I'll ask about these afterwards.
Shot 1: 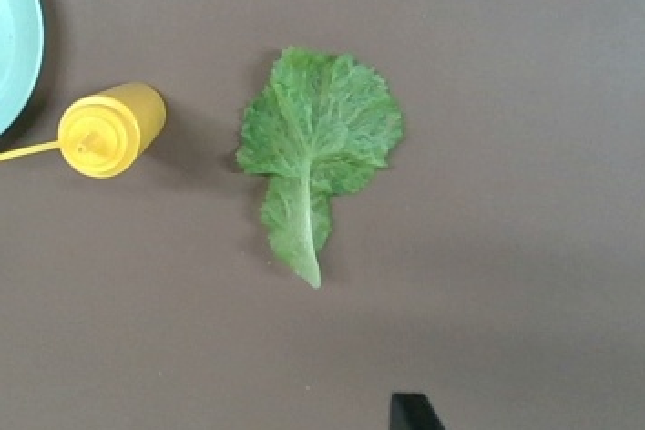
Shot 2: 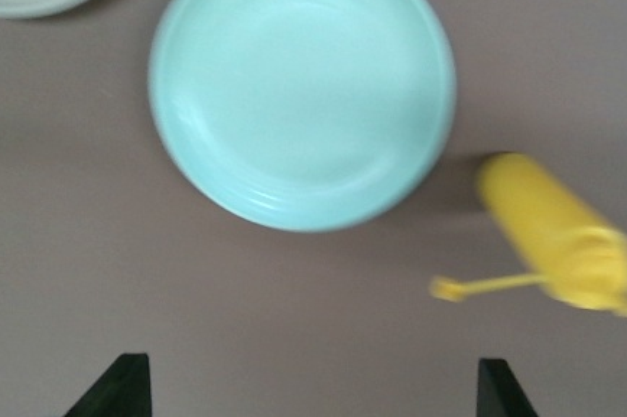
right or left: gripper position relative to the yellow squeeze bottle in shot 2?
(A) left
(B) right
A
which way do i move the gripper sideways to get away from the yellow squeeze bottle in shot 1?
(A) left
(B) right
B
